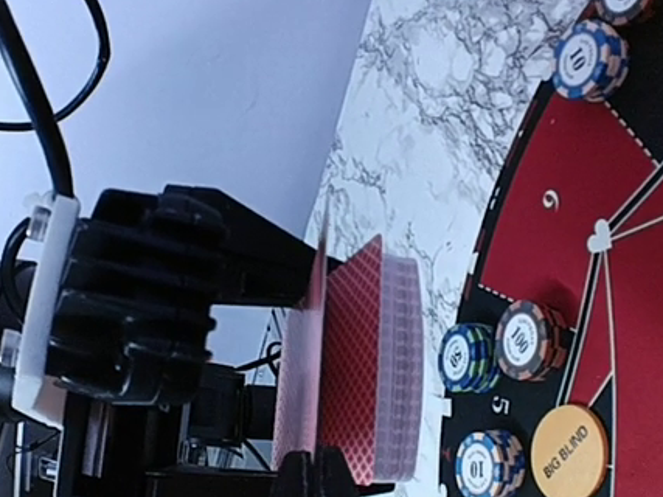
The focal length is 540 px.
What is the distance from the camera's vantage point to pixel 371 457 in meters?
0.122

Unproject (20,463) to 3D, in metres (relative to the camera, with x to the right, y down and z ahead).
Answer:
(-0.581, 0.424, 0.849)

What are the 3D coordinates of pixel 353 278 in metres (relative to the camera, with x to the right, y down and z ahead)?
(0.006, 0.008, 0.150)

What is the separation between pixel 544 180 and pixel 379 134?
24.9cm

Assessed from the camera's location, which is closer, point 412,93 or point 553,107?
point 553,107

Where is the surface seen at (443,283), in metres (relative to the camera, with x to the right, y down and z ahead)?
(0.077, 0.025, 0.366)

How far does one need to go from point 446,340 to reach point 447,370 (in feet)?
0.061

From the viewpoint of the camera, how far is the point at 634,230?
21.5 centimetres

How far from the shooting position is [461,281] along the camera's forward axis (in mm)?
344

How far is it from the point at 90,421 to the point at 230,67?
1.783 feet

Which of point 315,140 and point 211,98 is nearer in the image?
point 211,98

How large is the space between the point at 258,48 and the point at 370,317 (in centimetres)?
54.3

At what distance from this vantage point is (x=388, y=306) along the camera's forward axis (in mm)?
136

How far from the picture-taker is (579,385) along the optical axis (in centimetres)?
23.2

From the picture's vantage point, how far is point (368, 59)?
56.1cm

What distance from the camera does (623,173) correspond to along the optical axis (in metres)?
0.224

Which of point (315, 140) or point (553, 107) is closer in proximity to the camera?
point (553, 107)

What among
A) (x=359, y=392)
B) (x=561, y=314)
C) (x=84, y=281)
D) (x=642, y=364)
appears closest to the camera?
(x=84, y=281)

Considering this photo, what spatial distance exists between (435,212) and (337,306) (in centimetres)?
24.8

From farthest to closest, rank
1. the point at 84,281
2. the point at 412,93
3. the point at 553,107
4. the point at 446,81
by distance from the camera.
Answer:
the point at 412,93 → the point at 446,81 → the point at 553,107 → the point at 84,281

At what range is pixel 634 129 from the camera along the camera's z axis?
21.8 centimetres

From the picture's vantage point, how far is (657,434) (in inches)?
7.25

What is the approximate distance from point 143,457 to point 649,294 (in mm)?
204
